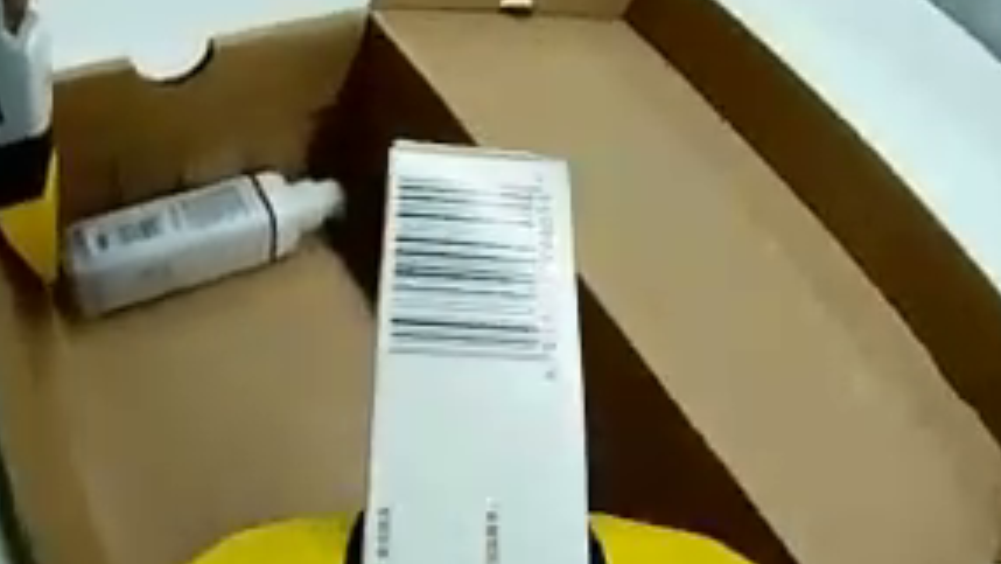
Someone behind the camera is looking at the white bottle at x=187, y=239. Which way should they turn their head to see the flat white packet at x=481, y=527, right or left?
right
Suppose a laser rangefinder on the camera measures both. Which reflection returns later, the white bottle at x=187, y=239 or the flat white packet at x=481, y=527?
the white bottle
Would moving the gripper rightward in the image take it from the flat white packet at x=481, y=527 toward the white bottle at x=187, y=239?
no
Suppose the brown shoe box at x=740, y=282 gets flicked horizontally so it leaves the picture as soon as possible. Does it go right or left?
right
